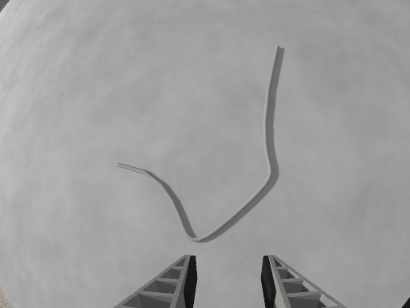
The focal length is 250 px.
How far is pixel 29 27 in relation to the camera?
14.62 inches

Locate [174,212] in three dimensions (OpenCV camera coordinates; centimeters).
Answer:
(-2.7, 5.1, 21.3)

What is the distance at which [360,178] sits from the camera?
18.0 cm

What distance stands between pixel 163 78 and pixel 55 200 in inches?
7.29

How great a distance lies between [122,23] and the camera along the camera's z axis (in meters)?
0.289

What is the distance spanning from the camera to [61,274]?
0.230 m

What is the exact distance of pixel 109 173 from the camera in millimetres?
239

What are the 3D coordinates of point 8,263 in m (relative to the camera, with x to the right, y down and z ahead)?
(-0.292, 0.150, 0.257)

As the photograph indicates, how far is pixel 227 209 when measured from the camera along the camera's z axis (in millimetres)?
203

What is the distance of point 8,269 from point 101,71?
31.1 centimetres

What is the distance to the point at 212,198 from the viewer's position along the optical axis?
0.208 metres

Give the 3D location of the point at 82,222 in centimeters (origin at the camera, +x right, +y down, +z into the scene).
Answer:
(-13.1, 7.0, 23.5)

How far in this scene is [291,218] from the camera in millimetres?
188

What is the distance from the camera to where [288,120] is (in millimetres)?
207
